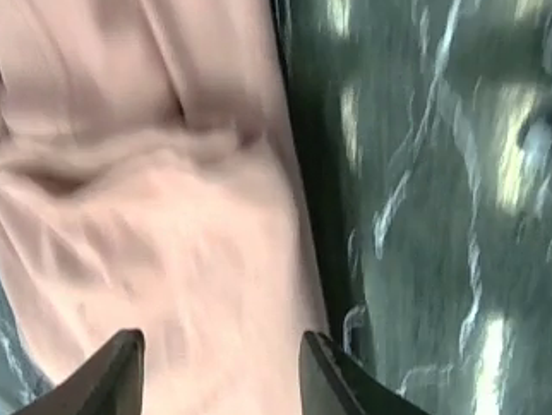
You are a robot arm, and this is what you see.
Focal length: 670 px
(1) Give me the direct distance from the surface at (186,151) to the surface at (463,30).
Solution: roughly 87 millimetres
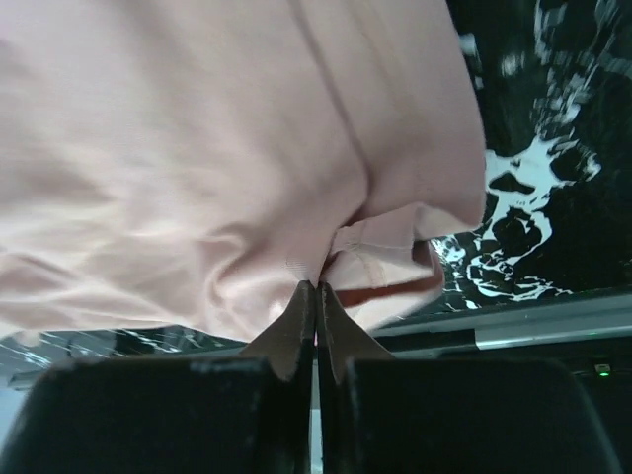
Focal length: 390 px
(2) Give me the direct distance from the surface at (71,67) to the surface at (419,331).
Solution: roughly 244 millimetres
